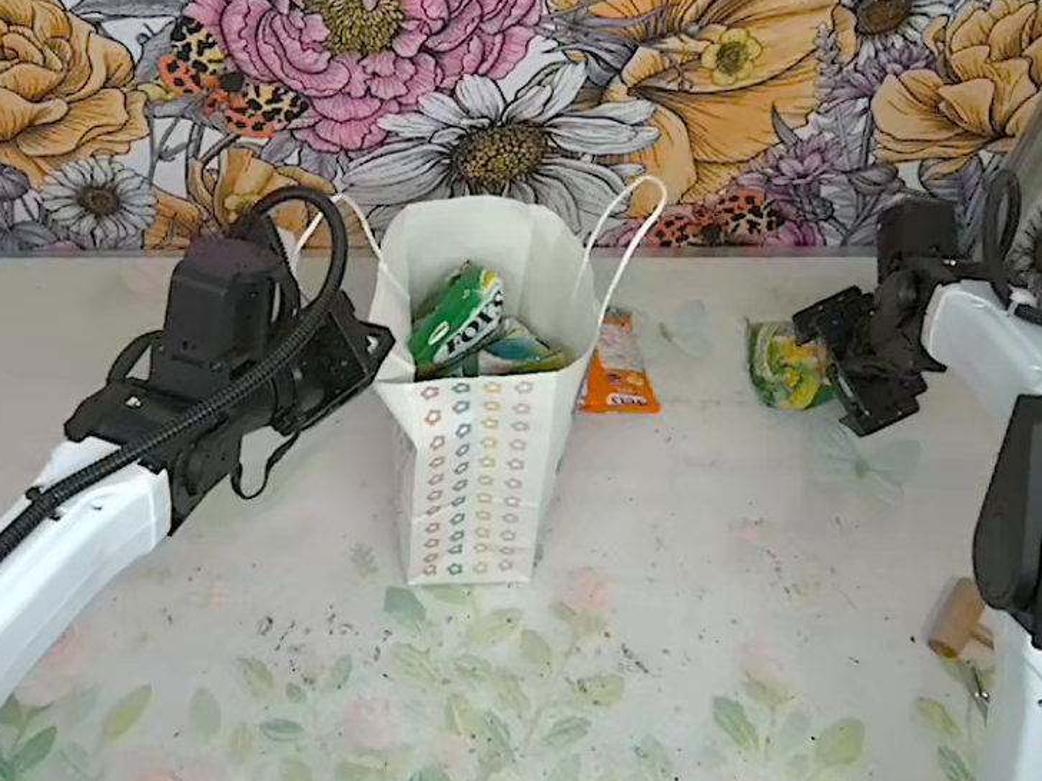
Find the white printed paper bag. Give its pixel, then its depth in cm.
(478, 457), 85.3 cm
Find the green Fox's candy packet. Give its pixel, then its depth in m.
(514, 345), 0.894 m
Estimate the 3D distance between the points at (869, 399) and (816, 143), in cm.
33.7
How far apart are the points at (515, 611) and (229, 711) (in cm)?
25.8
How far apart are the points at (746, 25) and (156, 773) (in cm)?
86.1
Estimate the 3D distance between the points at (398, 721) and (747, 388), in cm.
49.5
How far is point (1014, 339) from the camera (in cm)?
70.0
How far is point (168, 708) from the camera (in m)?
0.91
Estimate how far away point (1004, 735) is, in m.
0.65
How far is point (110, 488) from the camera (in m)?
0.56
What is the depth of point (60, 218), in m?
1.24
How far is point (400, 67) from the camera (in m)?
1.09
